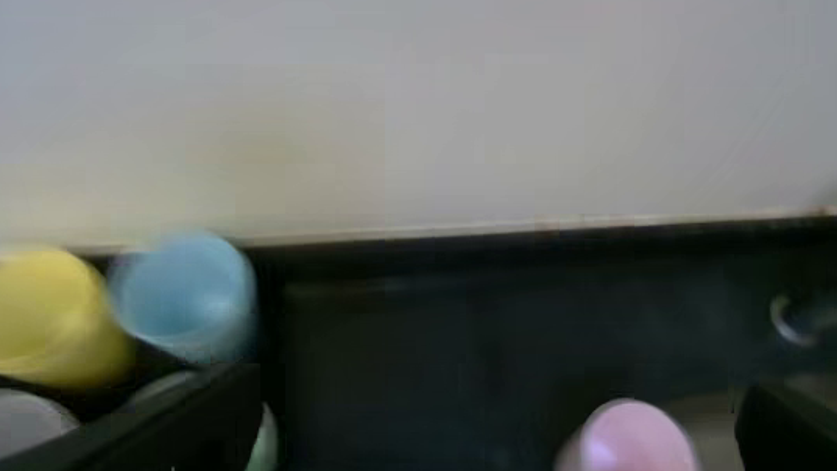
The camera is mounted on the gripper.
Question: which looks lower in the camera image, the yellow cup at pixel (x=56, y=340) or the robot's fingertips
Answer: The robot's fingertips are lower in the camera image.

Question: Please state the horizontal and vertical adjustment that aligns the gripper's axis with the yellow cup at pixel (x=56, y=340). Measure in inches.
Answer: To line the gripper up with the yellow cup at pixel (x=56, y=340) in its own frame, it should move 9.7in to the left and 4.0in down.

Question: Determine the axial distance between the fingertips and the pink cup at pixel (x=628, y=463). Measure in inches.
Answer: Still 7.5in.

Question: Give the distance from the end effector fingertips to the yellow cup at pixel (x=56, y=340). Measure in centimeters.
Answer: Around 30.4cm to the yellow cup at pixel (x=56, y=340).

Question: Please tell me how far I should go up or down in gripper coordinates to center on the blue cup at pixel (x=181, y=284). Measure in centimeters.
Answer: In gripper coordinates, the vertical correction needed to align with the blue cup at pixel (x=181, y=284) is 9.3cm down.

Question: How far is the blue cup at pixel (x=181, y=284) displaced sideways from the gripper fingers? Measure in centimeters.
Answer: For the blue cup at pixel (x=181, y=284): 20.3cm to the left.

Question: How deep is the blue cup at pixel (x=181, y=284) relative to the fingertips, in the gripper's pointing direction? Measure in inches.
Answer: Roughly 7.7in ahead of the tips.

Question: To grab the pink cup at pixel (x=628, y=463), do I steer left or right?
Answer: My answer: right.

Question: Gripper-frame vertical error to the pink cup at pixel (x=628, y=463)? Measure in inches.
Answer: The up/down move of the end effector in its own frame that lines it up with the pink cup at pixel (x=628, y=463) is 9.0in down.

